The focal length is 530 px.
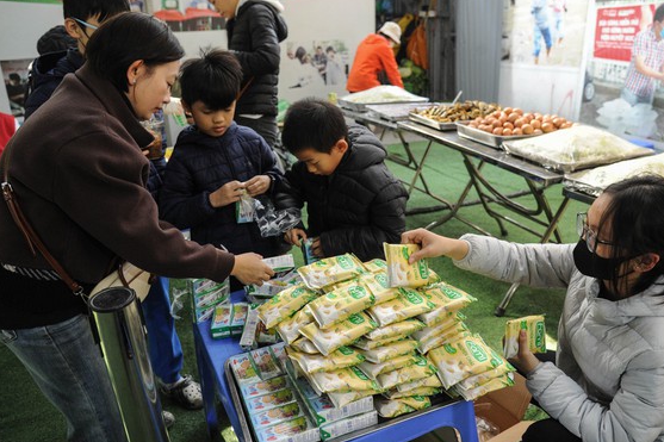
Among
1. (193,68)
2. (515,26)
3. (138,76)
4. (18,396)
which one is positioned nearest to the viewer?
(138,76)

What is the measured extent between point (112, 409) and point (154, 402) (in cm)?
60

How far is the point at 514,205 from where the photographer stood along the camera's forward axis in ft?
13.2

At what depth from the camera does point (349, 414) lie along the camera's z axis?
4.17ft

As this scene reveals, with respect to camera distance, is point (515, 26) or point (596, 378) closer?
point (596, 378)

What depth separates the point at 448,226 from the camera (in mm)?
4755

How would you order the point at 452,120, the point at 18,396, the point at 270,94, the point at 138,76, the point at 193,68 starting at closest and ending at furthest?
the point at 138,76, the point at 193,68, the point at 18,396, the point at 270,94, the point at 452,120

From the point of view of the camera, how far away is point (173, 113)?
2.72 metres

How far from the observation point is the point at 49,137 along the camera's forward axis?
1.28 meters

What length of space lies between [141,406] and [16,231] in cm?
61

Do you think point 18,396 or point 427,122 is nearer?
point 18,396

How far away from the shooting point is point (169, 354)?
8.11 ft

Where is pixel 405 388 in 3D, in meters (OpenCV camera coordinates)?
(0.19, 0.42, 1.32)

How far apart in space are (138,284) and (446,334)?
0.86 metres

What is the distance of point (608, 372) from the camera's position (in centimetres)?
146

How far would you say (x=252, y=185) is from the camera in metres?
2.15

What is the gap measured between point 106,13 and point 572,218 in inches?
162

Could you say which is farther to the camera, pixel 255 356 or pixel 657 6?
pixel 657 6

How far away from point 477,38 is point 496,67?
59 centimetres

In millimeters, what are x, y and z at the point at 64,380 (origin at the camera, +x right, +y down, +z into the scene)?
(-781, 468, 1582)

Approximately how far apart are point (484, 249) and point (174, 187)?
1.26 meters

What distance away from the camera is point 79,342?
5.18 ft

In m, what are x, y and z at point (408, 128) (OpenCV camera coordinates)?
(0.60, -0.73, 4.13)
